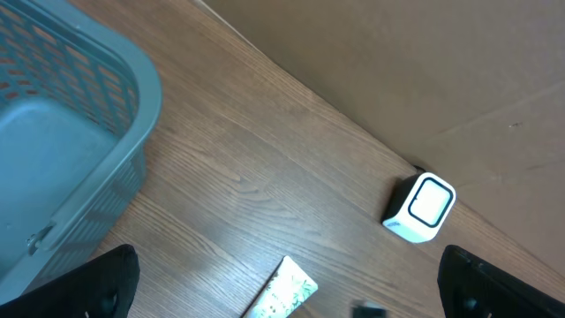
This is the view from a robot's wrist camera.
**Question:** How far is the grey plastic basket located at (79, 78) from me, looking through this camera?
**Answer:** 13 inches from the camera.

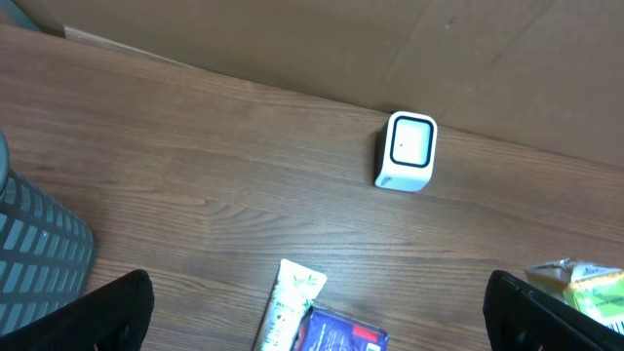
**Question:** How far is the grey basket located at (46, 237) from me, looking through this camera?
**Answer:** 13 inches from the camera.

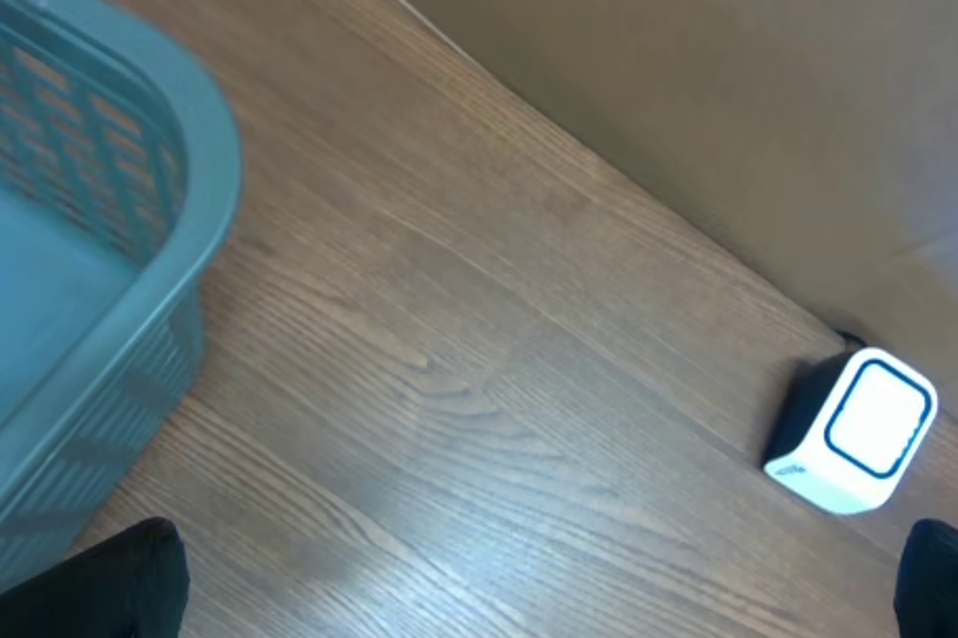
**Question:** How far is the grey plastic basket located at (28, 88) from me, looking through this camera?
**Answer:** 12 inches from the camera.

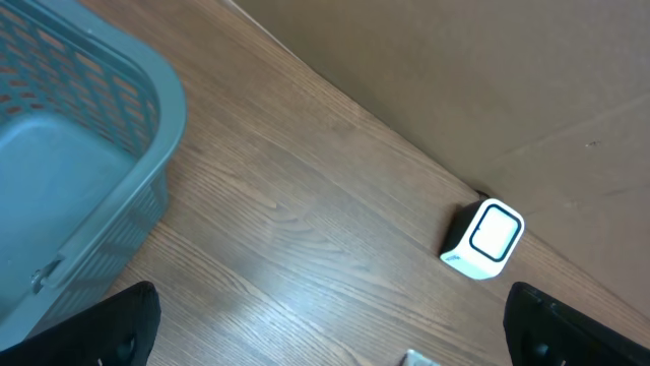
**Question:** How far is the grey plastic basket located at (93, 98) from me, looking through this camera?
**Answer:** 14 inches from the camera.

